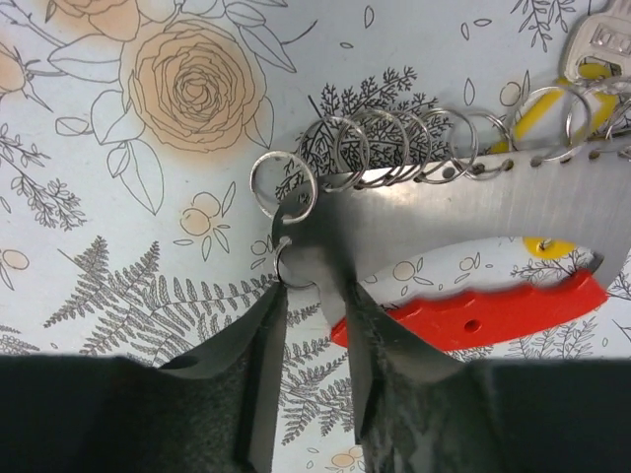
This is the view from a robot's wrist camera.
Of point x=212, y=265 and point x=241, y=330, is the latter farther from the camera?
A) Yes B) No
B
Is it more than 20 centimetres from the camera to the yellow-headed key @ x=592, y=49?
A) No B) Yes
A
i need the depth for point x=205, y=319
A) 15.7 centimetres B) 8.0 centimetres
A
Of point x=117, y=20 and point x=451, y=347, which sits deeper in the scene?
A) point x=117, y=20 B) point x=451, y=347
B
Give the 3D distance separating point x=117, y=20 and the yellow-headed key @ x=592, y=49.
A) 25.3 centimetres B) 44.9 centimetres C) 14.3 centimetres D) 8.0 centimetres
C
